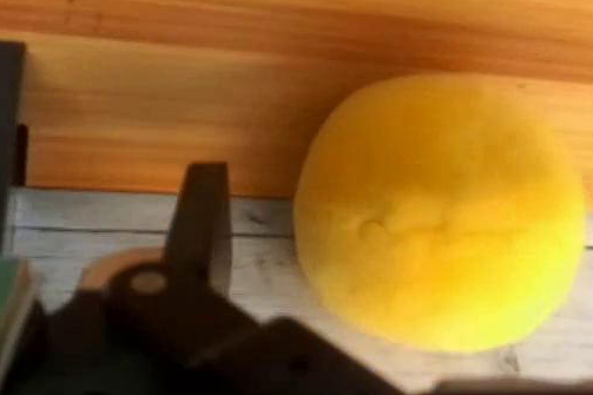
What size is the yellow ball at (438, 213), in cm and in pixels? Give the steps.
Real span ≈ 6.5 cm
Edges: (294, 213), (582, 213)
Apparent span = 582 - 294 = 288 px
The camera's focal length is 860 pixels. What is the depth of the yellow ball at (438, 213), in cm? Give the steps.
Depth = focal length * real span / apparent span = 860 * 6.5 / 288 = 19.4 cm
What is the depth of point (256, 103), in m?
0.21
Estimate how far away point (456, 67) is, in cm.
20.8
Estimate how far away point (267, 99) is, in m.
0.21
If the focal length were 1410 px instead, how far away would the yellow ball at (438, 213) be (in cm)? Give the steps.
Depth = focal length * real span / apparent span = 1410 * 6.5 / 288 = 31.8 cm
